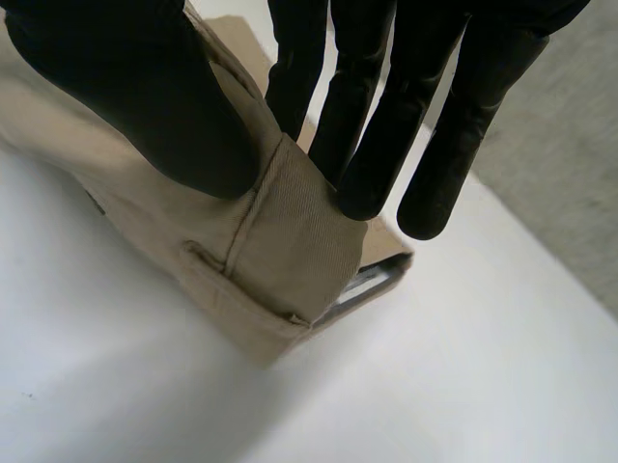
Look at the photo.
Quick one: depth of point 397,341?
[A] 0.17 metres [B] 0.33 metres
[B]
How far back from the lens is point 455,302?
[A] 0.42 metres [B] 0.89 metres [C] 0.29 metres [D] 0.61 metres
[A]
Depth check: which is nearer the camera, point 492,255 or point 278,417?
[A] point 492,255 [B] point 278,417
[B]
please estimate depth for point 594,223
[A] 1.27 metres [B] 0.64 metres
[B]
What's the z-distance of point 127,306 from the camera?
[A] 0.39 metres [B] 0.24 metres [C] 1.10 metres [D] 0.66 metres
[B]
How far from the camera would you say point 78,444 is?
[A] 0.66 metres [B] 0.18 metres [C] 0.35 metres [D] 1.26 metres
[B]
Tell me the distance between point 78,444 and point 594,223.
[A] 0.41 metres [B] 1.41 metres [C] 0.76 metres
[C]
